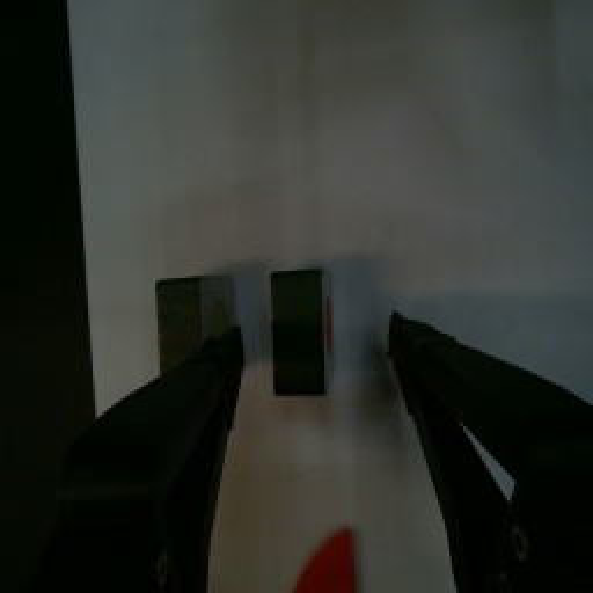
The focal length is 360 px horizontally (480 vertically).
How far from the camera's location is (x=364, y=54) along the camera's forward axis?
17.1 cm

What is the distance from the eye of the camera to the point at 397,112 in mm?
168

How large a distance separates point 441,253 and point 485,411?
91mm

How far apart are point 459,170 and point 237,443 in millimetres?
145

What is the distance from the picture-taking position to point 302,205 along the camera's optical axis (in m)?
0.18

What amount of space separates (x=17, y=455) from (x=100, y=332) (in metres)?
0.08

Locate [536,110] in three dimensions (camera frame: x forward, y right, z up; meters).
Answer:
(0.157, 0.104, 0.062)

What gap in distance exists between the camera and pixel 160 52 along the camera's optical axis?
190mm

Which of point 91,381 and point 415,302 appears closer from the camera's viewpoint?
point 415,302

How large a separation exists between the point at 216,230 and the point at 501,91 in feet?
0.46

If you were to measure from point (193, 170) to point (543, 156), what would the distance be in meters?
0.16

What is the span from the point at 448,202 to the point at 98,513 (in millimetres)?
156

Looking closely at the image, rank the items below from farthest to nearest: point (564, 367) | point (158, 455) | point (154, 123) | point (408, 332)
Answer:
point (154, 123) > point (564, 367) > point (408, 332) > point (158, 455)

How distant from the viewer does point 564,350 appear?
155 mm

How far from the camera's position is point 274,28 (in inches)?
7.03

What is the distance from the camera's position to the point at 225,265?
0.603 feet

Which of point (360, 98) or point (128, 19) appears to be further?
point (128, 19)

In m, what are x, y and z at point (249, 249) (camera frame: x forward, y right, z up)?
(0.181, -0.025, 0.018)

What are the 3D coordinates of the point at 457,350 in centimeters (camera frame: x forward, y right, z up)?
(10.6, 4.7, -1.2)

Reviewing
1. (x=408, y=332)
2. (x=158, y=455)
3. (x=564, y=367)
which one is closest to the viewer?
(x=158, y=455)

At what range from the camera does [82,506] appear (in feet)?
0.23

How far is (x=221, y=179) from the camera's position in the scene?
184 mm

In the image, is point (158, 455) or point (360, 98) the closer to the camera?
point (158, 455)
